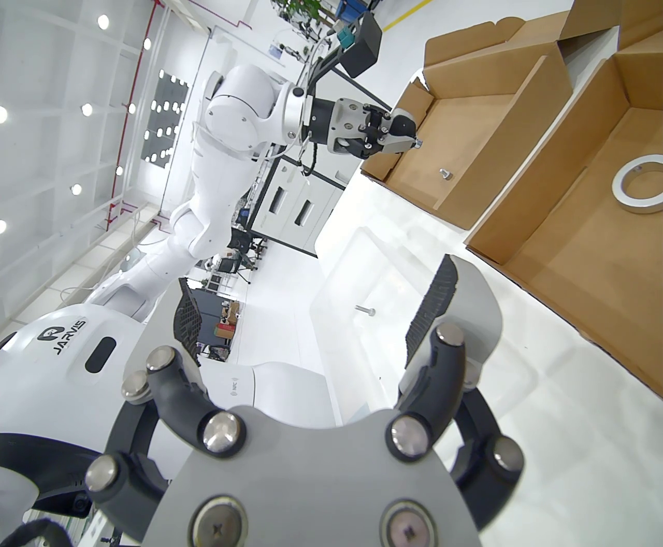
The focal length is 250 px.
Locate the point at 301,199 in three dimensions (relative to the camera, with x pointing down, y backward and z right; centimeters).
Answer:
(-31.1, -117.8, -8.1)

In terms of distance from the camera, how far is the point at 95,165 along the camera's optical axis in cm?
460.3

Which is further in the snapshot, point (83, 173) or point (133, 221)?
point (133, 221)

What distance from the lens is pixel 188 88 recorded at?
498.8cm

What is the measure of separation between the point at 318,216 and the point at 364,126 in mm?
911

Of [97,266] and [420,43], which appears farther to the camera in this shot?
[97,266]

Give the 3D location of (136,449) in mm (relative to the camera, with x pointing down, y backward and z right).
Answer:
(49, -64, -48)

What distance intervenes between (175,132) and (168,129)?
0.492ft

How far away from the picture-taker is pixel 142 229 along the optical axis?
5.63m

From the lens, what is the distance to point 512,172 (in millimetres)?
307

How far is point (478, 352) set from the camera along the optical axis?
0.08 metres

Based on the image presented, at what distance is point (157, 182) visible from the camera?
5.60m

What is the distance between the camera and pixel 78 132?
4.04 m

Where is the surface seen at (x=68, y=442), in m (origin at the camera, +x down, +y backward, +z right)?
(0.212, -0.277, -0.298)

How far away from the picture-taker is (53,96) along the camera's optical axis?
329.4 cm

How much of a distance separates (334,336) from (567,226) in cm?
35.1

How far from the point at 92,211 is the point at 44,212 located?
1.00 m

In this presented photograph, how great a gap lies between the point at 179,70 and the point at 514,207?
683.1cm

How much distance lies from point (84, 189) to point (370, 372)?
641.2 centimetres

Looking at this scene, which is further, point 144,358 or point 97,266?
point 97,266

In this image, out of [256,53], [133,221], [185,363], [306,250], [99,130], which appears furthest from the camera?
[133,221]

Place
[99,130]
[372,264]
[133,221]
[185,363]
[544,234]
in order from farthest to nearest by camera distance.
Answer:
1. [133,221]
2. [99,130]
3. [372,264]
4. [544,234]
5. [185,363]

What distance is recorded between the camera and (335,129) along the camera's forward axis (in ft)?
1.07
